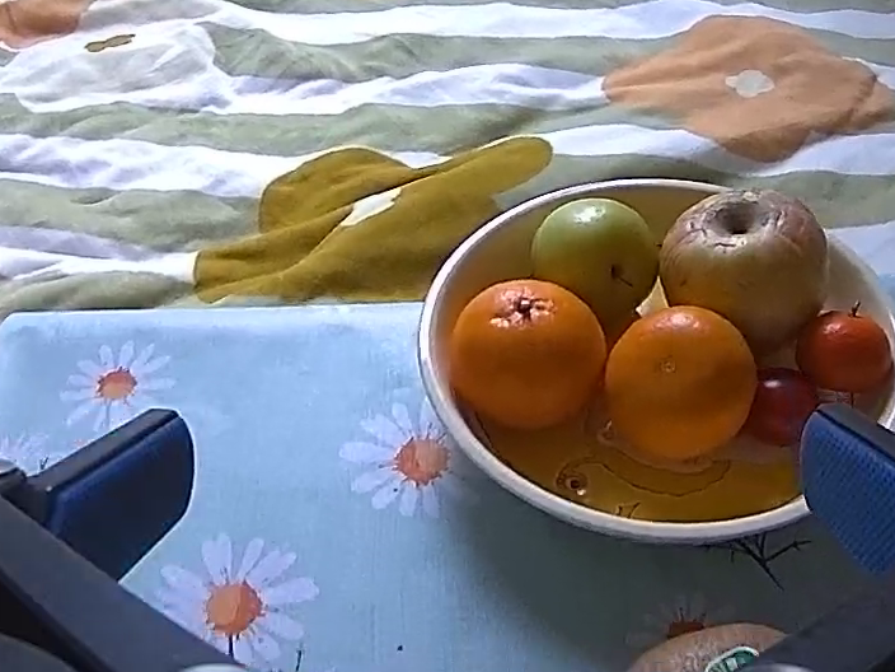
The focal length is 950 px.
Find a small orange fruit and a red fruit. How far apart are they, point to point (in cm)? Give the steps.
Small orange fruit: pixel (683, 373), depth ≈ 33.7 cm
Red fruit: pixel (781, 407), depth ≈ 35.0 cm
Offset across the image ≈ 4.6 cm
Depth offset = 35.0 − 33.7 = 1.3 cm
Distance = √(offset across the image² + depth offset²) = √(4.6² + 1.3²) = 4.8 cm
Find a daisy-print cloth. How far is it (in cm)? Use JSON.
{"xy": [336, 540], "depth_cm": 34.1}
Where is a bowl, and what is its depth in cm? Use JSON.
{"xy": [590, 471], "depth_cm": 35.7}
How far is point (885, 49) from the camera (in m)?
1.009
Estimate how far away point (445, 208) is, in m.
0.765
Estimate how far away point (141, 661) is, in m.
0.064
